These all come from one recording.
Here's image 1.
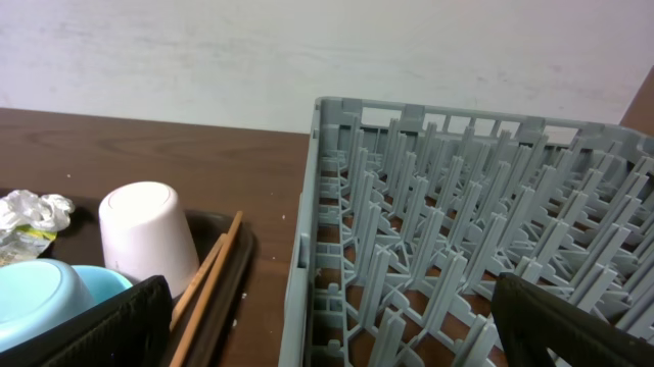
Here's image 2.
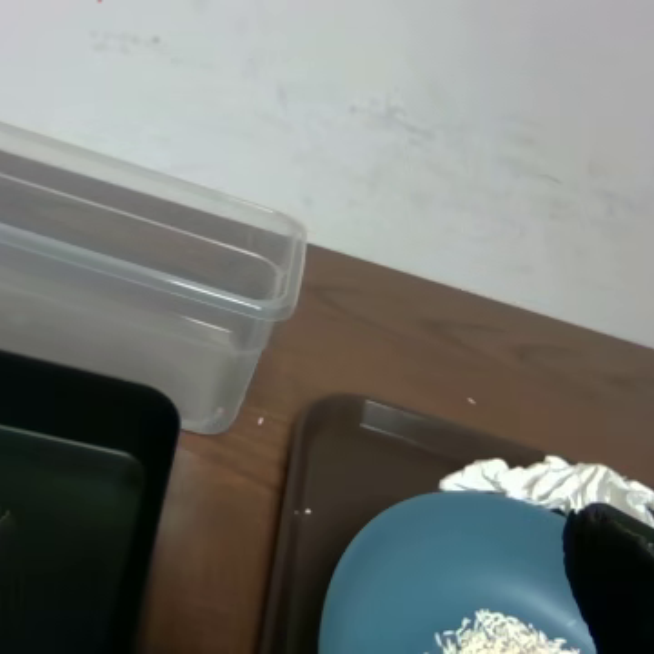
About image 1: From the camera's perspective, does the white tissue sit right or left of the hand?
left
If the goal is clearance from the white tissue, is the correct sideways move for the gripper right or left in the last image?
left
